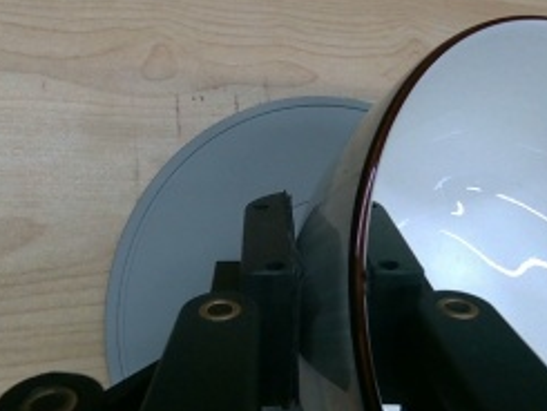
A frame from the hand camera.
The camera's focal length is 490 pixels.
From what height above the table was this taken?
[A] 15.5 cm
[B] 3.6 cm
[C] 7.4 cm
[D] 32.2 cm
A
